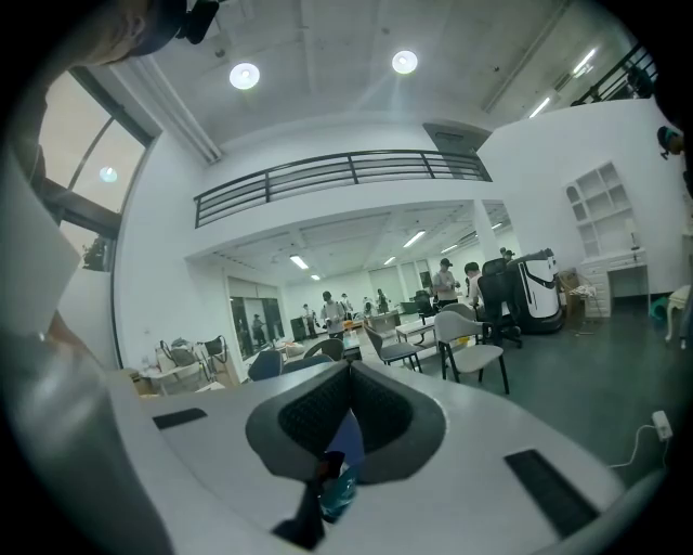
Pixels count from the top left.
distance from camera to point column 434, row 145? Around 3.15 m.
What's the depth of point column 212, row 235 in this frame? Around 2.32 m.
I'd like the distance from the camera to point column 225, row 256. Around 3.40 m.
Depth estimate for point column 256, row 271, please. Around 5.20 m.
Find the distance between point column 252, row 286 and the camera. Around 5.16 m.
Quick one: depth of point column 394, row 144? Around 3.06 m.
what is distance of point column 309, row 216 to the camera Around 2.41 m.
